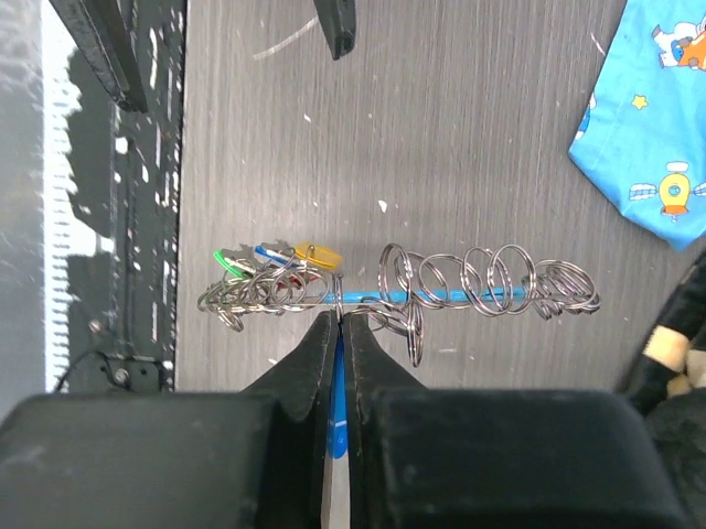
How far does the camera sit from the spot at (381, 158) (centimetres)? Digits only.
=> 40.3
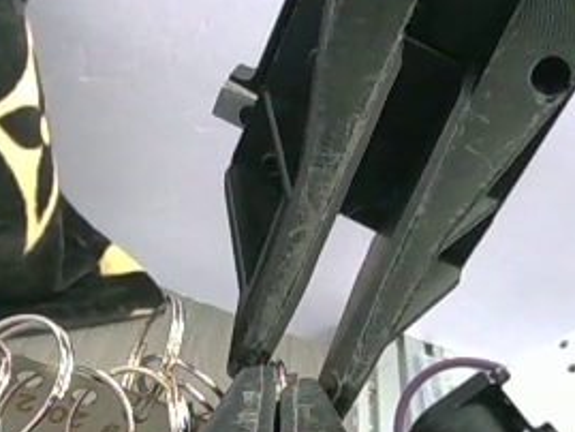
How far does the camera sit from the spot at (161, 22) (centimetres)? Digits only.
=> 70.3
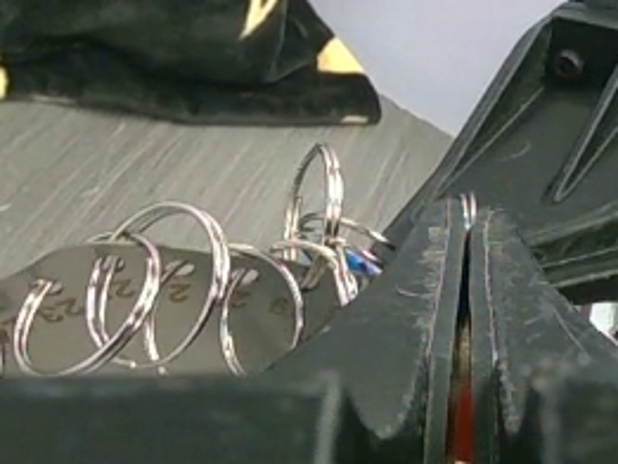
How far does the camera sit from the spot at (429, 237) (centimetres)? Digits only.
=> 12.7
